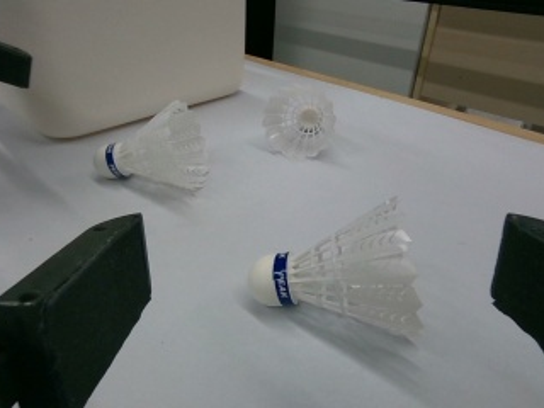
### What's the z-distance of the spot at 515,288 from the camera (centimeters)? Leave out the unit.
8.1

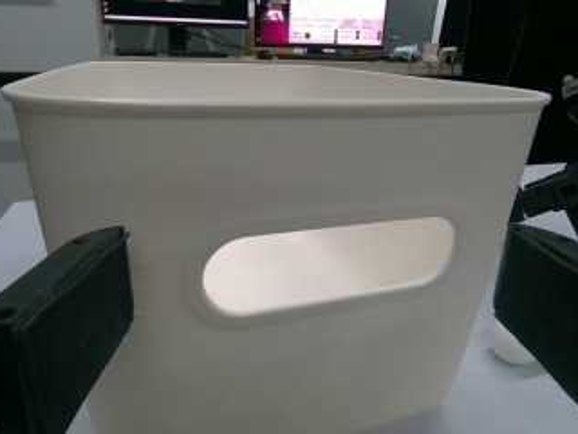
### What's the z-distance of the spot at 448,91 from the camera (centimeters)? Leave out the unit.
18.9

